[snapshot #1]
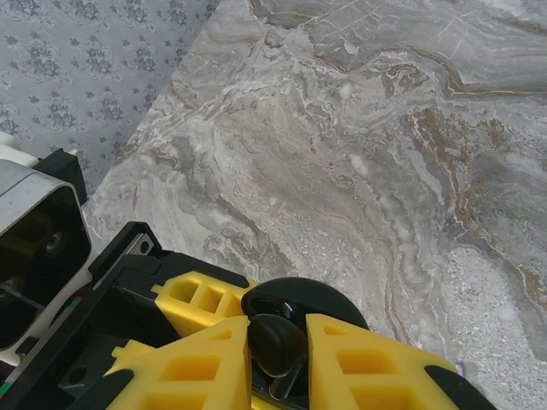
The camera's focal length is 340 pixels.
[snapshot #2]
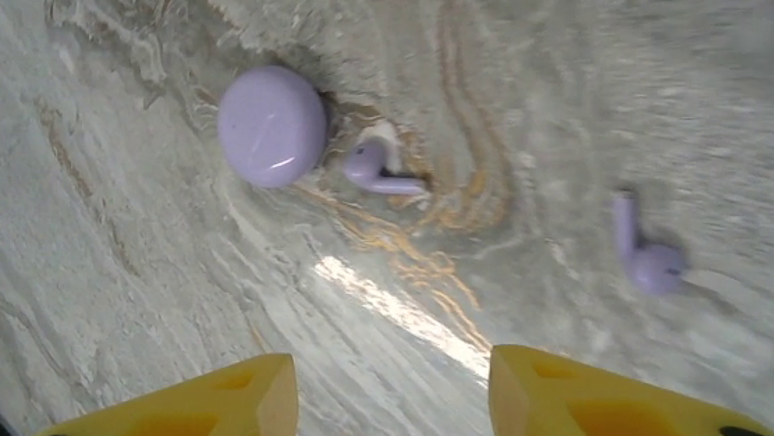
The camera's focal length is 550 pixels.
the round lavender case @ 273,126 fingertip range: 137 millimeters
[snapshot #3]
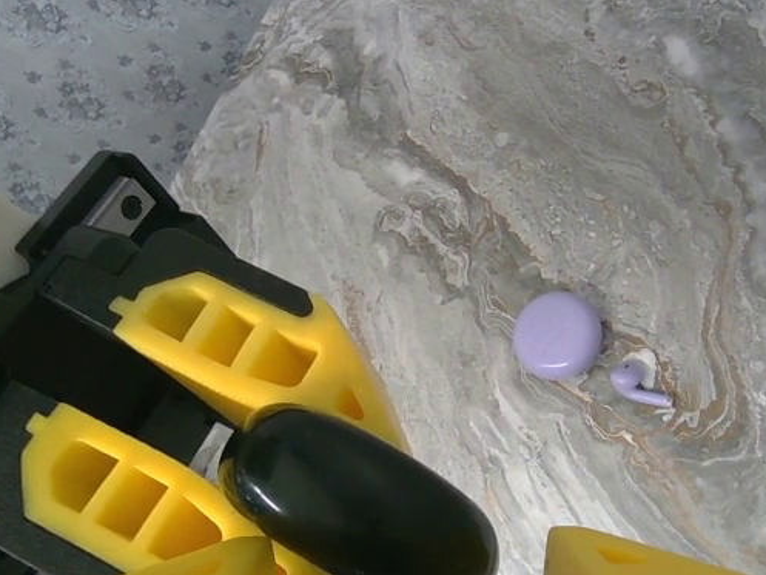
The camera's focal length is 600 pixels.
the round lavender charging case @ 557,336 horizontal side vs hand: right
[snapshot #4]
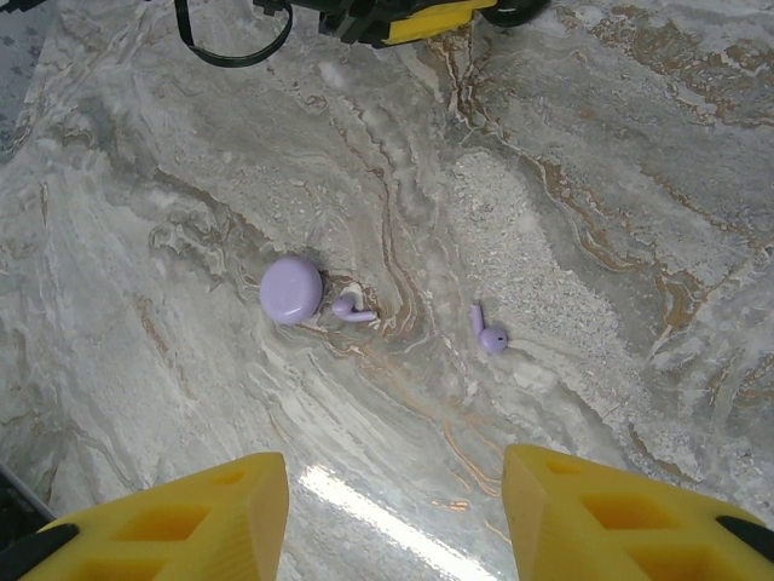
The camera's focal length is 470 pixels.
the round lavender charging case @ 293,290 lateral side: left
